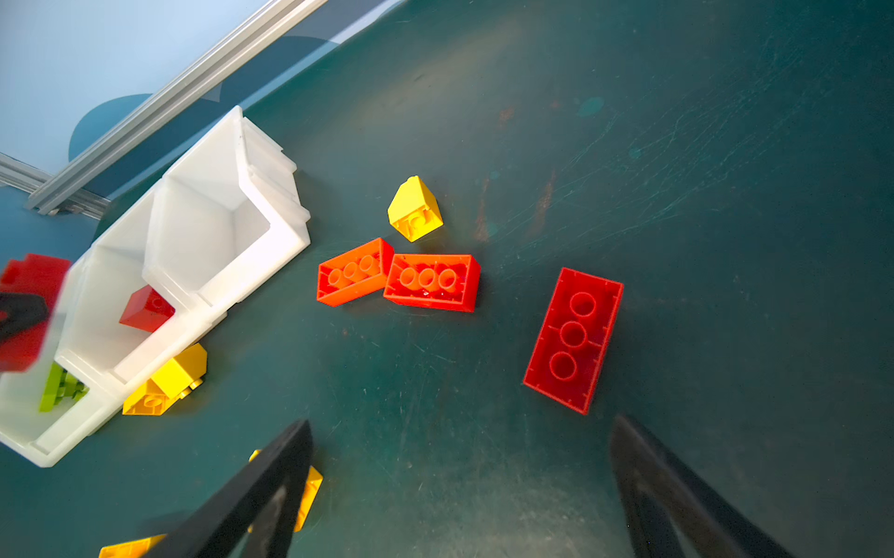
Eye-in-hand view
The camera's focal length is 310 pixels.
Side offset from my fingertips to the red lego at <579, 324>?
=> right: 70 millimetres
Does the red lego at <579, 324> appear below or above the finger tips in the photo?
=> above
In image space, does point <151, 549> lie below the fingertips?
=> yes
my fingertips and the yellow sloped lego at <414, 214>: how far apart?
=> about 174 millimetres
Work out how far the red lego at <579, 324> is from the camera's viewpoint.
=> about 164 millimetres
